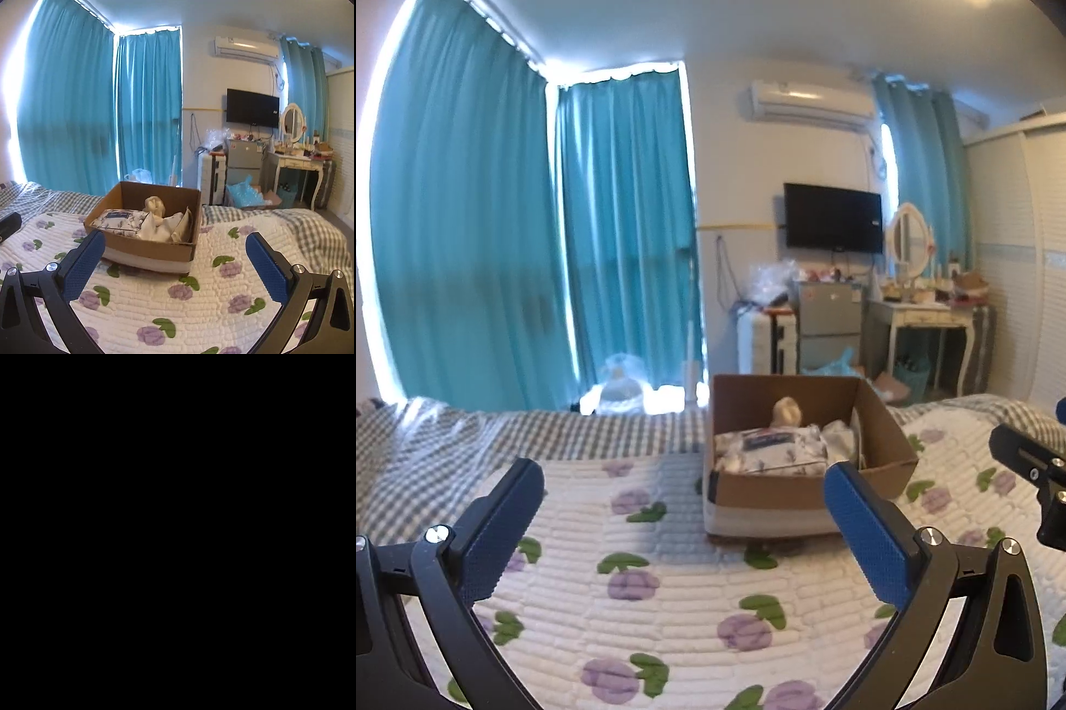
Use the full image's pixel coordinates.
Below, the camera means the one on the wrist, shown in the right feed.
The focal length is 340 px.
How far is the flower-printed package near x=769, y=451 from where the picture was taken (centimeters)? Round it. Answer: approx. 31 centimeters
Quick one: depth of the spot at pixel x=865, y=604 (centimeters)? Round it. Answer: approx. 24 centimeters
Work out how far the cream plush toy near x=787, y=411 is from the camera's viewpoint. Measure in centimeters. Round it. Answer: approx. 42 centimeters
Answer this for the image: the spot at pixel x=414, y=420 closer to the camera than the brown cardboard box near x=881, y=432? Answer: no
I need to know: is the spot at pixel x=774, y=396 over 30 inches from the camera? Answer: no
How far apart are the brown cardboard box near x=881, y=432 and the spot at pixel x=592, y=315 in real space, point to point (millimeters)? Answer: approx. 2093 millimeters
